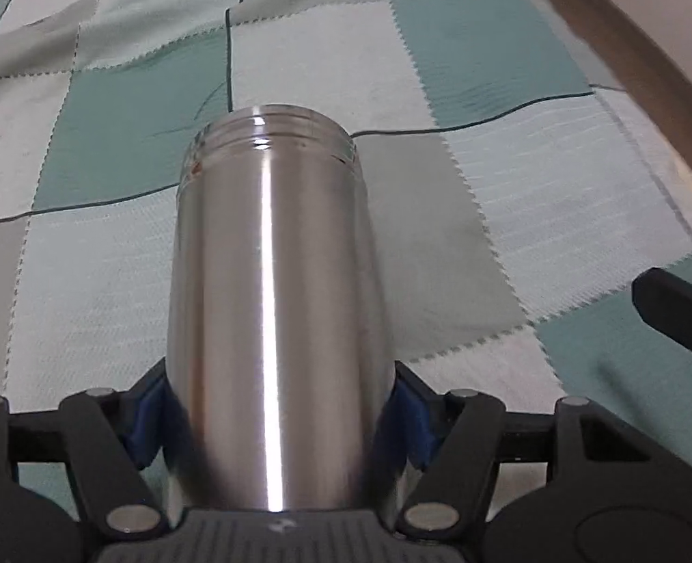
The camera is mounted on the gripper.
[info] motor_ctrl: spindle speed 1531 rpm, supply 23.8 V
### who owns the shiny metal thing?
can't tell from the photo

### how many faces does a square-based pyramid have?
five, counting the base

### The steel cup at pixel (277,315): more than 20 cm from the lens or not? Return a boolean.
false

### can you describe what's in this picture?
a black gripper is around a shiny silver metal container, above a patchwork-patterned cloth in green, grey and white.

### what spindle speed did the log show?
1531 rpm

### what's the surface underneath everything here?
it's a fabric cover with a patchwork pattern of green, grey and white squares.

